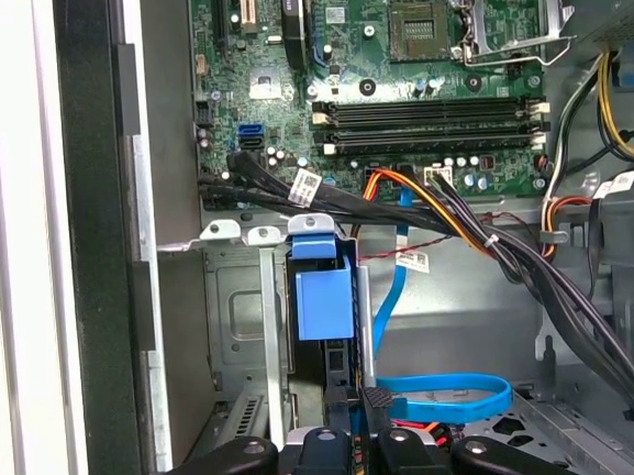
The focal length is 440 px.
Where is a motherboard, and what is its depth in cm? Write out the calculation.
Pixel: (335, 74)
Edges: (195, 84), (543, 84)
Apparent span = 543 − 195 = 348 px
True span ≈ 24.7 cm
Distance from the camera = focal length × true span ÷ apparent span = 440 × 24.7 ÷ 348 = 31.2 cm
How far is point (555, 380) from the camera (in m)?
0.319
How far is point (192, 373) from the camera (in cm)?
25.9
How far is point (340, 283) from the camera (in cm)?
16.7
